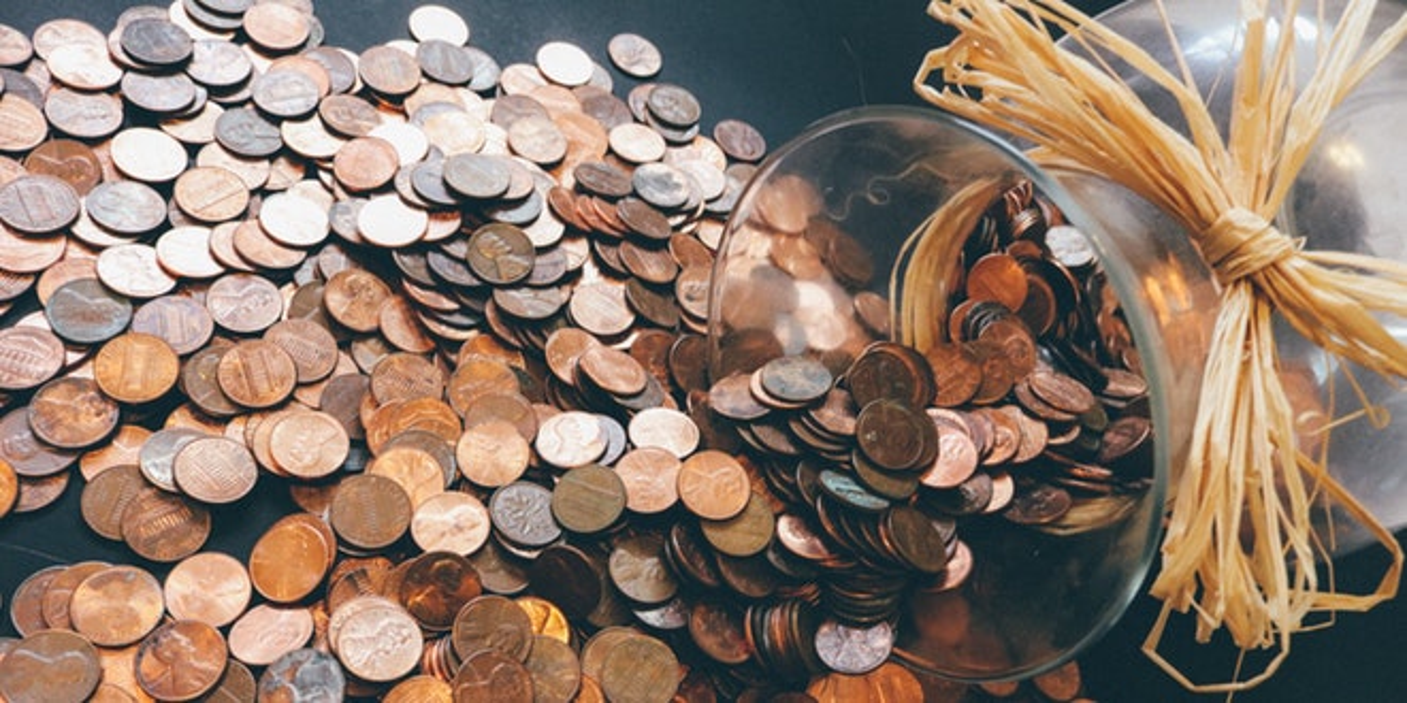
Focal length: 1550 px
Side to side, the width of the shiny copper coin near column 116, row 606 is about 2.0 cm.
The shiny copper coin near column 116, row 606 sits 32.9 cm from the camera.
